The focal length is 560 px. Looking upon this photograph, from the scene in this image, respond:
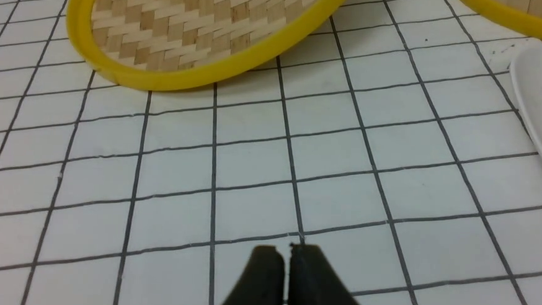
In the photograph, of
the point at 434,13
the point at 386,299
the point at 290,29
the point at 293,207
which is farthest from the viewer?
the point at 434,13

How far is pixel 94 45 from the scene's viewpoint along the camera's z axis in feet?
1.453

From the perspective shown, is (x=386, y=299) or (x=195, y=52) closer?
(x=386, y=299)

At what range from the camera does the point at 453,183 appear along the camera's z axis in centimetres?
31.9

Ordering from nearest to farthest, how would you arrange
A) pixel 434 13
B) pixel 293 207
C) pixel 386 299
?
pixel 386 299 < pixel 293 207 < pixel 434 13

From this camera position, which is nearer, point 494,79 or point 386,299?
point 386,299

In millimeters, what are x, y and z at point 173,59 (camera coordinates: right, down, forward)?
(-73, -70, 421)

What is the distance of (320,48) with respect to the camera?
0.432 meters

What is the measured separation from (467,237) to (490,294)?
0.034 m

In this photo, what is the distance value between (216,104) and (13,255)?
0.160m

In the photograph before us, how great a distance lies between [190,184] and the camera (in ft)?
1.105

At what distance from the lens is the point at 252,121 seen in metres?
0.376

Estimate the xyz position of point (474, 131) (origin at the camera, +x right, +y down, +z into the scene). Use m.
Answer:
(0.127, -0.013, 0.348)

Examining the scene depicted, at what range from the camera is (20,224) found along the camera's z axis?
32.4 cm

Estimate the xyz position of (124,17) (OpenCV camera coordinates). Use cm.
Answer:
(-12.2, -11.3, 47.0)

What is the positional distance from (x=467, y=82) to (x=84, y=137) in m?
0.263

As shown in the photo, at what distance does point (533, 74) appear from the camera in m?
0.354

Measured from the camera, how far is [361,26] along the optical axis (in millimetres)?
450

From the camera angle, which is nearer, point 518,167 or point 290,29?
point 518,167

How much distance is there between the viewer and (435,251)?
286 millimetres

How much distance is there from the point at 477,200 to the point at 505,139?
56 millimetres

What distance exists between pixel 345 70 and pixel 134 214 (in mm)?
185

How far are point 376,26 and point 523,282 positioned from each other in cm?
24.5
